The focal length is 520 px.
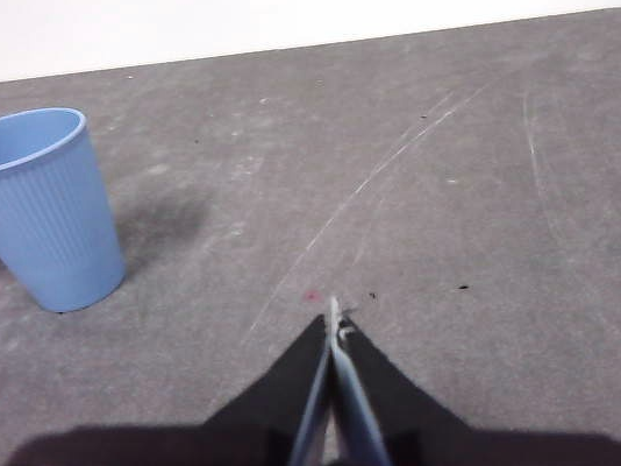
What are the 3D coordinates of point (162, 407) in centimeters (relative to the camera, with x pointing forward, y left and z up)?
(26.2, 7.2, -8.5)

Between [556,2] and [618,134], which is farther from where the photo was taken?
[556,2]

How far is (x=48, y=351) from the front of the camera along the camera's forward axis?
30.7 cm

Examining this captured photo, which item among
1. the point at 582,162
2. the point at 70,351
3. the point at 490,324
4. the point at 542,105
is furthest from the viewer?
the point at 542,105

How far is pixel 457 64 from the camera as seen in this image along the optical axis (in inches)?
22.79

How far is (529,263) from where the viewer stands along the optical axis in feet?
0.990

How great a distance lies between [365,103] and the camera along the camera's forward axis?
20.97 inches

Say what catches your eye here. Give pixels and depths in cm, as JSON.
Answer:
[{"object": "cup", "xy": [40, 212], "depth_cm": 28.6}]

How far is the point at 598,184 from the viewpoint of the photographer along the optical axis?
0.354 meters

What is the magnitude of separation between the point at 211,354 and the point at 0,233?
0.131 meters

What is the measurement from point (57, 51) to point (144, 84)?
6.69 inches

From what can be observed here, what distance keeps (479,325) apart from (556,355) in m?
0.039

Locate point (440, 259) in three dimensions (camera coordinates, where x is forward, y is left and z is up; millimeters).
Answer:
(318, -79, -16)

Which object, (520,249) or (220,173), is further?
(220,173)

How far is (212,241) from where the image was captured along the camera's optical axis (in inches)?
14.61

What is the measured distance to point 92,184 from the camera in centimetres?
30.7

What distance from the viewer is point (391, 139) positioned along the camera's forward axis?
1.504ft

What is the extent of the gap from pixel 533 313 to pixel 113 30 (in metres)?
0.676
